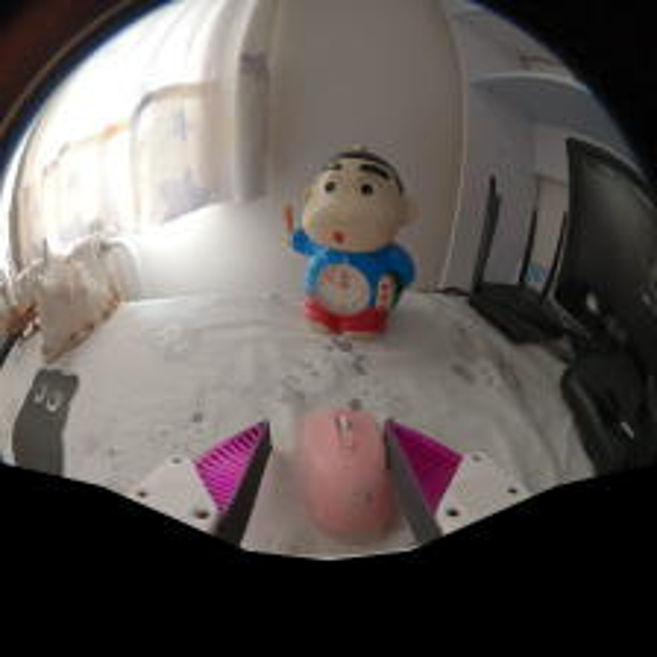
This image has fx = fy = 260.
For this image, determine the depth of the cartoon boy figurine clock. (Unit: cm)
27.1 centimetres

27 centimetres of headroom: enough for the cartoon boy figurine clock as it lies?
yes

